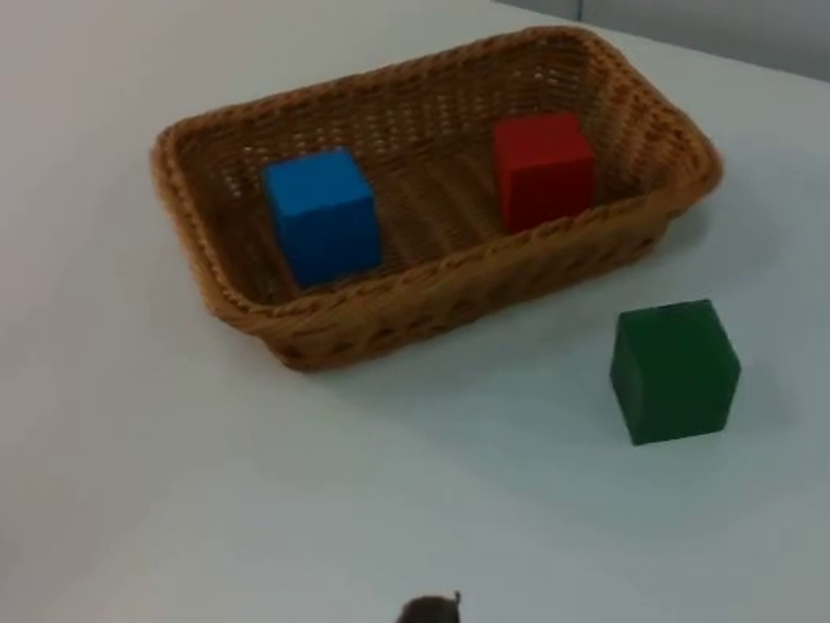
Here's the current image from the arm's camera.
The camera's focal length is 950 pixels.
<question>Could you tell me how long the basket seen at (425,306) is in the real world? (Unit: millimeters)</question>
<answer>287 mm</answer>
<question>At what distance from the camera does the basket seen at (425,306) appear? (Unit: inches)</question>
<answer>19.8 in</answer>
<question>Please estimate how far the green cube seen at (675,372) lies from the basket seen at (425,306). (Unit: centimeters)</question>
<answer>13.8 cm</answer>
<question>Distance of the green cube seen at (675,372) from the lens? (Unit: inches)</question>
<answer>17.7 in</answer>
